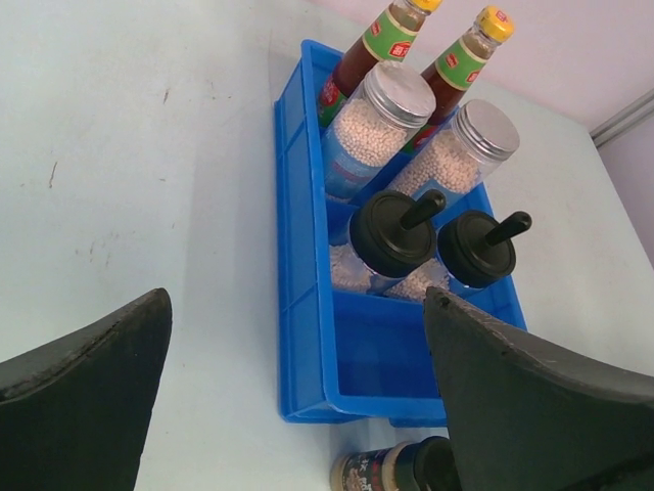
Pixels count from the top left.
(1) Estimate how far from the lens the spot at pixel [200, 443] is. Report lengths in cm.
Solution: 29.5 cm
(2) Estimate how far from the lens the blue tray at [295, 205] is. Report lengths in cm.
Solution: 37.8 cm
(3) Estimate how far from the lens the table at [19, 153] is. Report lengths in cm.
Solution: 32.4 cm
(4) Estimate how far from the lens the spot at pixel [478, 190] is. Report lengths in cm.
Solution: 44.8 cm
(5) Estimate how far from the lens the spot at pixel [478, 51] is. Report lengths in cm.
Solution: 39.8 cm
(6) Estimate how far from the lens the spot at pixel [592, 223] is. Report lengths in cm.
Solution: 71.5 cm
